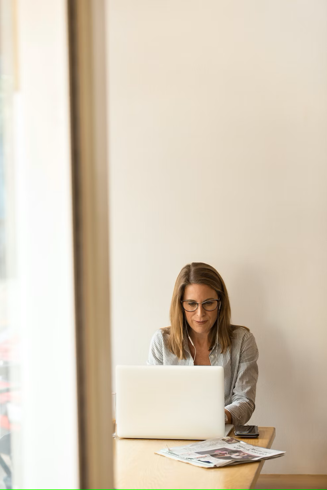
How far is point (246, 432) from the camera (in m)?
3.775
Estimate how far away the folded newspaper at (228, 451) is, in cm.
356.1
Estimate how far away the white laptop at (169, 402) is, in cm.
370.0
